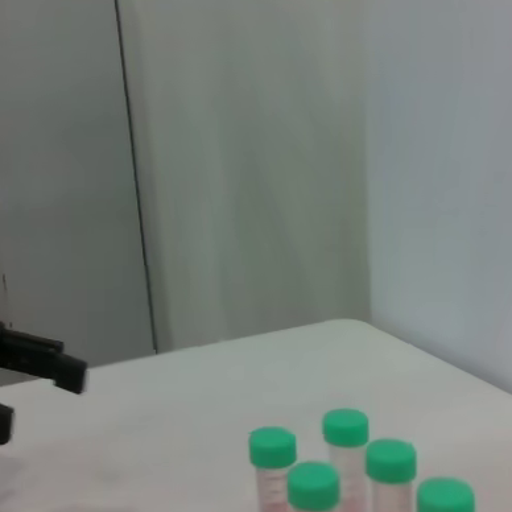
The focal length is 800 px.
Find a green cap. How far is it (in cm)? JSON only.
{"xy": [444, 498], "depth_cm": 30.4}
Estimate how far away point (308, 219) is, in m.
1.134
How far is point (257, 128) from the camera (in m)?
1.247
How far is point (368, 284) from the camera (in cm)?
97.7
